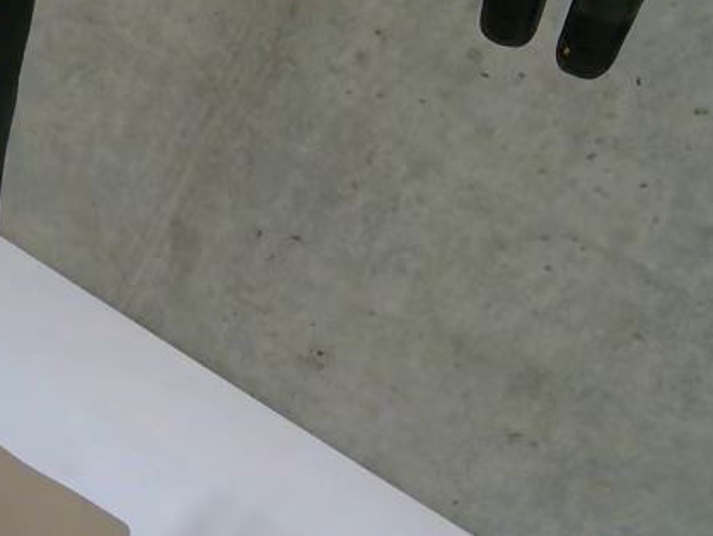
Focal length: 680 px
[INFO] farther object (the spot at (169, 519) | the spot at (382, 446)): spot at (382, 446)
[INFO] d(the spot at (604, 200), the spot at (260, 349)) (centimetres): 36.2
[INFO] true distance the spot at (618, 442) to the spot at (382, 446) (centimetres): 22.0
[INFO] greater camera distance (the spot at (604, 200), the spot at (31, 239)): spot at (31, 239)
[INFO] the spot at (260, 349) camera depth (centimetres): 69.7
